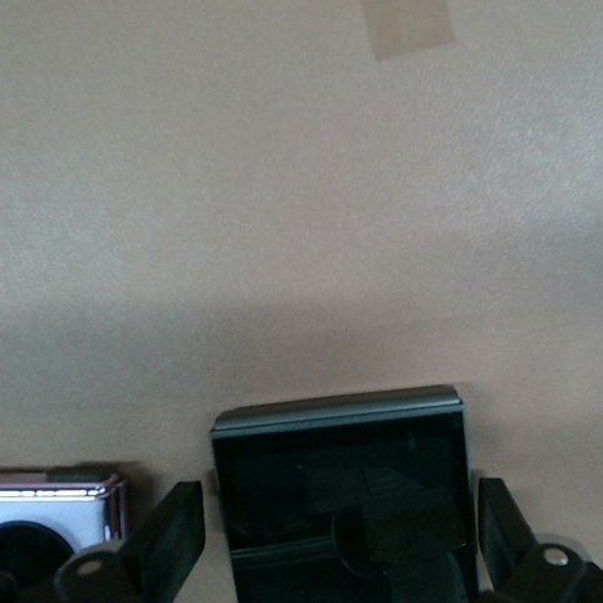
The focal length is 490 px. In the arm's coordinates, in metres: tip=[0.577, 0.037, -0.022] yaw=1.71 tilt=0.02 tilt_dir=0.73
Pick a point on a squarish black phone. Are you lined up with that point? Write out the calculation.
Squarish black phone: pixel (339, 484)
Going straight down, the gripper lands at: (342, 491)
Error right in the picture ≈ 0.001 m
Error up in the picture ≈ 0.014 m
Picture right, in the arm's axes = (cos(yaw), sin(yaw)) = (cos(1.71), sin(1.71)) = (-0.139, 0.990)
Picture up, in the arm's axes = (-sin(yaw), cos(yaw)) = (-0.990, -0.139)
Move = error right × picture right + error up × picture up = 0.001 × (-0.139, 0.990) + 0.014 × (-0.990, -0.139) = (-0.014, -0.001) m
Goal = tip + move = (0.577, 0.037) + (-0.014, -0.001) = (0.563, 0.036) m
Distance to move = √((-0.014)² + (-0.001)²) = 0.014 m
Lined up (within 0.02 m)? 0.014 < 0.02, so yes
